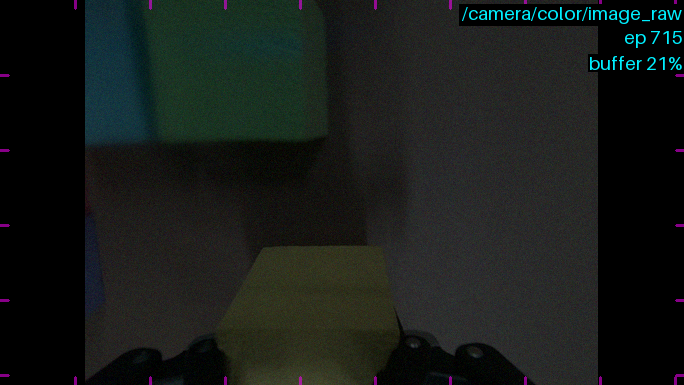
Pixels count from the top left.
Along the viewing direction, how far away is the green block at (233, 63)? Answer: 12.2 cm.
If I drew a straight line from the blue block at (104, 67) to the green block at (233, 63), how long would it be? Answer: 5.2 cm.
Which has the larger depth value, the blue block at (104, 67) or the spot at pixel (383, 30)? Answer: The spot at pixel (383, 30).
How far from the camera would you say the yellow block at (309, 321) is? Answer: 11.0 cm.
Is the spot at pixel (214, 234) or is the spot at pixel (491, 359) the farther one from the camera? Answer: The spot at pixel (214, 234).
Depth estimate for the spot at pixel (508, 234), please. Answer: 18.8 cm.
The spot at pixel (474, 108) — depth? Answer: 17.6 cm.
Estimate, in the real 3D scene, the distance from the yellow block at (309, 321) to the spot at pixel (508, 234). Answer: 13.3 cm.
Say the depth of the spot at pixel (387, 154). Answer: 18.4 cm.
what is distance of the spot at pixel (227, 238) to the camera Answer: 20.0 cm.
